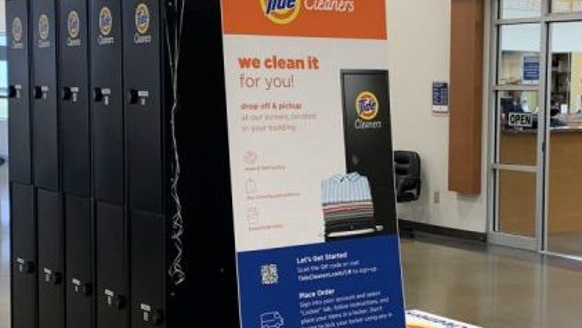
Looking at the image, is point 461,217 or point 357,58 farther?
point 461,217

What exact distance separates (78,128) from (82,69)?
288 mm

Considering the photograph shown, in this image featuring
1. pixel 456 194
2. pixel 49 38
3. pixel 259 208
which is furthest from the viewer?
pixel 456 194

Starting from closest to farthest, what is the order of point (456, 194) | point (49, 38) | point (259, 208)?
point (259, 208)
point (49, 38)
point (456, 194)

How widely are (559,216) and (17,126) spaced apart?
19.9 ft

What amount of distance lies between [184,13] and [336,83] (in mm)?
711

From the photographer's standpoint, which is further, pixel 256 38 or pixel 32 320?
pixel 32 320

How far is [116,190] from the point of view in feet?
15.5

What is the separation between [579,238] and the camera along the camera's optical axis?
10039mm

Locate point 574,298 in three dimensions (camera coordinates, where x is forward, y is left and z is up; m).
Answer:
(7.30, -2.07, -0.98)

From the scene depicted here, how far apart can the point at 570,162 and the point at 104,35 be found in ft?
21.2

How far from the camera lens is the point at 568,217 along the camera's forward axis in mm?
10174

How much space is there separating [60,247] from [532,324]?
10.1ft

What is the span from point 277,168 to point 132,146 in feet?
2.52

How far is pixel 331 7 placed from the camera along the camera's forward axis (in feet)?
14.4

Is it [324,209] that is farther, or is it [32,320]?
[32,320]

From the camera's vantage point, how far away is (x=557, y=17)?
901 centimetres

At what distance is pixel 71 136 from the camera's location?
16.9 feet

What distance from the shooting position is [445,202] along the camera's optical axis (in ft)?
33.8

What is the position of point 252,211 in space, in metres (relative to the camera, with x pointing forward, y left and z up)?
(4.11, 0.15, -0.19)

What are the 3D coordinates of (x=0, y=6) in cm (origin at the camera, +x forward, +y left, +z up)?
(1868, 523, 284)

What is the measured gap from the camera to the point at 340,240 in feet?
14.2

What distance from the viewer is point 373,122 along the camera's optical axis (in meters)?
4.48
